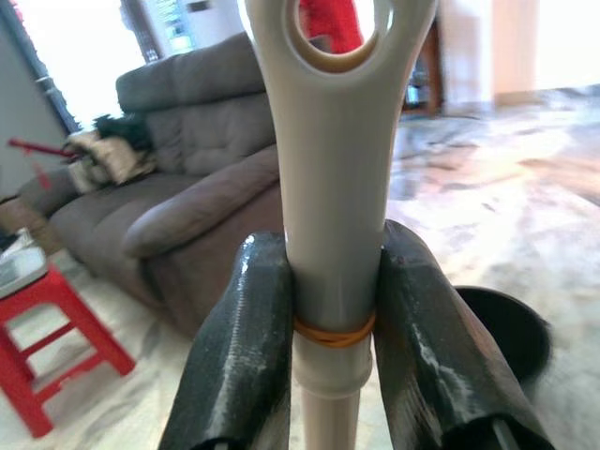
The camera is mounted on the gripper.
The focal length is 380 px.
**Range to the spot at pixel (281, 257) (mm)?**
approx. 79 millimeters

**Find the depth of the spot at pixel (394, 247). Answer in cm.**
approx. 8.4 centimeters

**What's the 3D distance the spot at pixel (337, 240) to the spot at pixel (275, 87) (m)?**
approx. 0.029 meters

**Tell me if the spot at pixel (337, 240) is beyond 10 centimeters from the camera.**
no

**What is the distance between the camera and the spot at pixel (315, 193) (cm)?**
approx. 6.8 centimeters

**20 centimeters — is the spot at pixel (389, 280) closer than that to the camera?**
yes

